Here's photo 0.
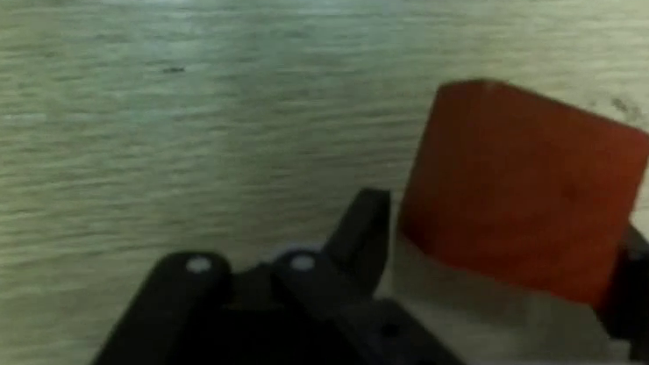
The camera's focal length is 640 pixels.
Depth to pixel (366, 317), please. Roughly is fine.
10 cm, roughly.
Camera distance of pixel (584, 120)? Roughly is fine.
It's about 14 cm away.
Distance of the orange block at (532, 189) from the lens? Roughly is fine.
It's roughly 14 cm from the lens.
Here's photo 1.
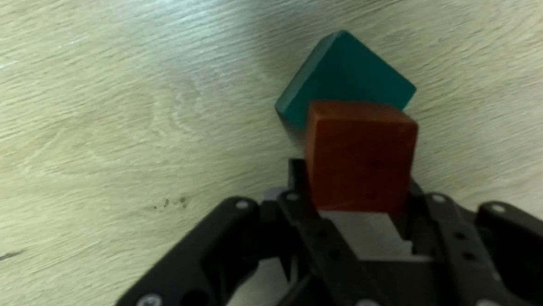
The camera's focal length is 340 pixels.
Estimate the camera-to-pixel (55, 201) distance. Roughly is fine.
Estimated at 22 cm.
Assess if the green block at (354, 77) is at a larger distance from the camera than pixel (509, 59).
No.
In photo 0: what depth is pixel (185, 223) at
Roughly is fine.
Looks like 17 cm.
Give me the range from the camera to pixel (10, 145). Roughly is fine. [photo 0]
I'd say 16 cm.
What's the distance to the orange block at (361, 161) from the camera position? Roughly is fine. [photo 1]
Around 14 cm.
